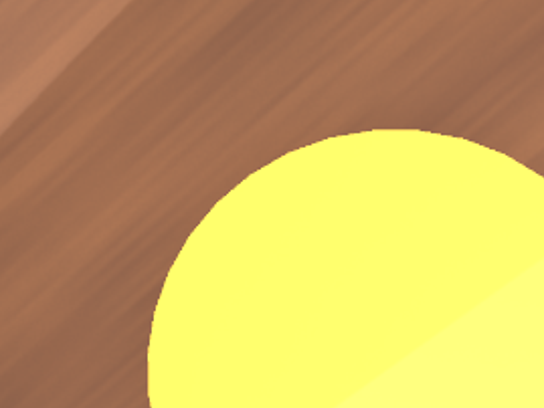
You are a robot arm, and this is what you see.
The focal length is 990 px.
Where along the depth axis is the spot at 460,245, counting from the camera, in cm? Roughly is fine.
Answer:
Roughly 20 centimetres.
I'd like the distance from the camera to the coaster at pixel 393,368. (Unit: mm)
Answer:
Roughly 199 millimetres.
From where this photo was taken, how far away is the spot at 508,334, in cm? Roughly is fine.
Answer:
Roughly 20 centimetres.
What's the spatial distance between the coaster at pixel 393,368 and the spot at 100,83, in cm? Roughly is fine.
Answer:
Roughly 8 centimetres.
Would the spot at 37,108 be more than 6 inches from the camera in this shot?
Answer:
Yes.
